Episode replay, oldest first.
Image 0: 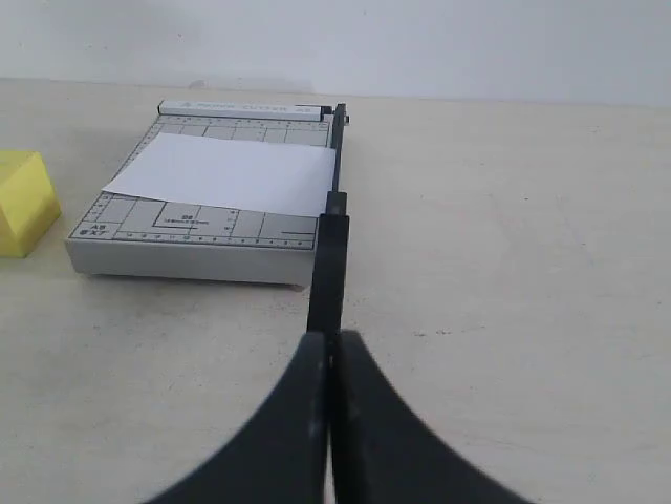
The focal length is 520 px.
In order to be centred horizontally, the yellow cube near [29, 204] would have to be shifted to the right.
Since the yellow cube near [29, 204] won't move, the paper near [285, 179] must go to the left in the image to meet it.
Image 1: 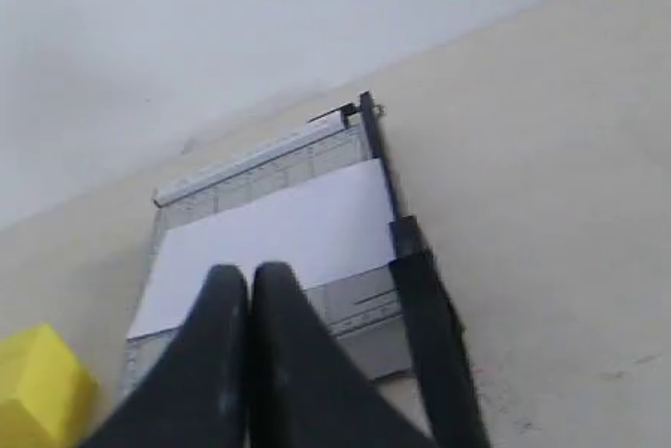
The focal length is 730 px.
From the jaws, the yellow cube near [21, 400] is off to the left as seen in the photo.
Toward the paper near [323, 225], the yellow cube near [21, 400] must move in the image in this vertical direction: up.
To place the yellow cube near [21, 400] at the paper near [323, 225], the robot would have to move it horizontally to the right in the image.
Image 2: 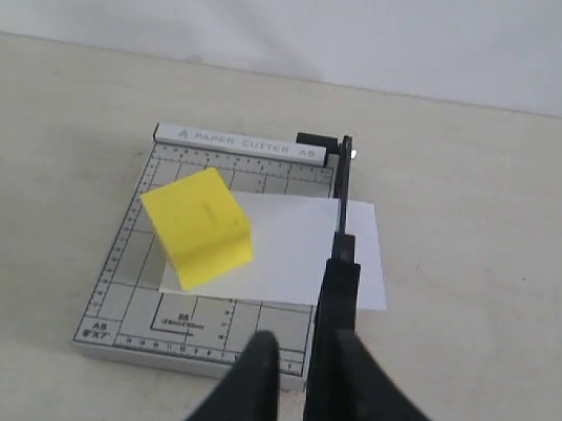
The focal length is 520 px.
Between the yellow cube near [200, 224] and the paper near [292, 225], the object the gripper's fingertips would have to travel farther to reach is the paper.
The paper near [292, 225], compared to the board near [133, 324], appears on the right side in the image.
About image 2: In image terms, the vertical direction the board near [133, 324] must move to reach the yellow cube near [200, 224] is up.
